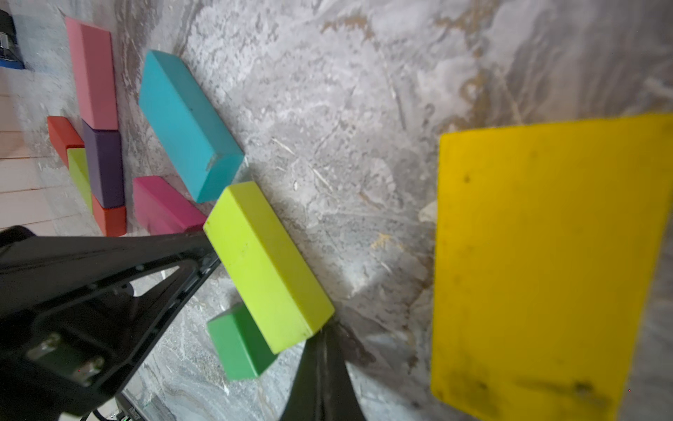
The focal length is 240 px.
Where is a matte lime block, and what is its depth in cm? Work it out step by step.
Location: (291, 307)
Edges: (223, 192), (308, 338)
Size in the image = sqrt((308 - 223)**2 + (338 - 192)**2) = 169 px
Actual size ~ 6.0 cm
Depth = focal length * actual size / size in the image = 240 * 6.0 / 169 = 8.5 cm
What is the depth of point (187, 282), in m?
0.113
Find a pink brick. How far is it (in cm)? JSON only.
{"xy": [89, 40], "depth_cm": 14.7}
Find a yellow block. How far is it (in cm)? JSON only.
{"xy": [555, 196], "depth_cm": 3.9}
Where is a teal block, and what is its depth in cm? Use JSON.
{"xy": [202, 148], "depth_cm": 9.5}
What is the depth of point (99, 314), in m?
0.103
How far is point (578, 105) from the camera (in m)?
0.046
